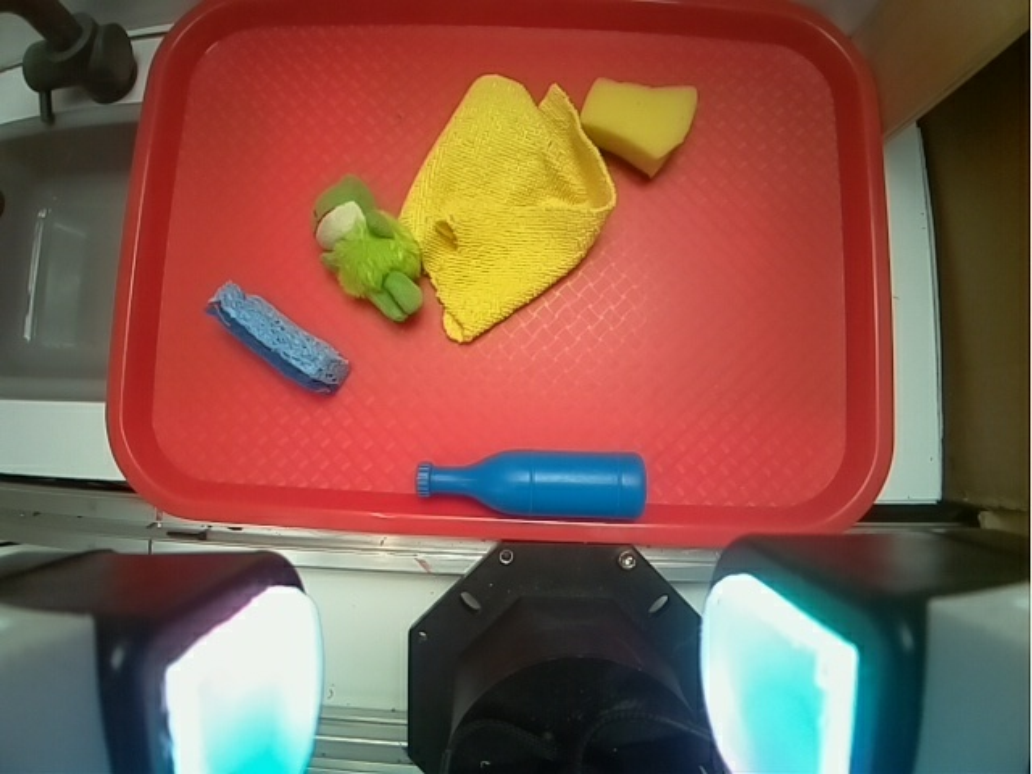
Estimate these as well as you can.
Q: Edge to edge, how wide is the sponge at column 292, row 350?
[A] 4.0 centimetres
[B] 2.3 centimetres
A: B
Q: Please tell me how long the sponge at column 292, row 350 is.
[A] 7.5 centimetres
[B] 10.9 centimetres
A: A
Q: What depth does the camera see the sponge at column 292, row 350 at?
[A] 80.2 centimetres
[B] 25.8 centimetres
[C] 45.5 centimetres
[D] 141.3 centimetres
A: B
